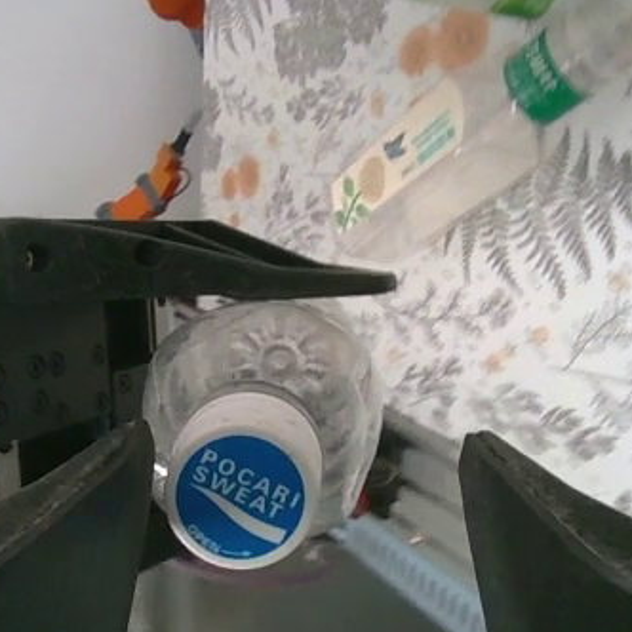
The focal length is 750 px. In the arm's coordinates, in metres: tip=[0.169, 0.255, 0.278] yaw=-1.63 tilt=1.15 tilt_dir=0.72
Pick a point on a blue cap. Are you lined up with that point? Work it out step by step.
Blue cap: at (244, 480)
Spot straight below the gripper: (305, 441)
Error right in the image: about 0.005 m, after correcting for the viewing angle (in raw pixels, the point is left of the landing spot)
Error up in the image: about -0.004 m
Image right, in the arm's axes = (cos(yaw), sin(yaw)) = (cos(-1.63), sin(-1.63)) = (-0.059, -0.998)
Image up, in the arm's axes = (-sin(yaw), cos(yaw)) = (0.998, -0.059)
Move = error right * image right + error up * image up = 0.005 * (-0.059, -0.998) + (-0.004) * (0.998, -0.059) = (-0.004, -0.005) m
Goal = tip + move = (0.169, 0.255) + (-0.004, -0.005) = (0.165, 0.250) m
Distance to move = sqrt((-0.004)^2 + (-0.005)^2) = 0.006 m
Lined up (within 0.02 m)? 0.006 < 0.02, so yes
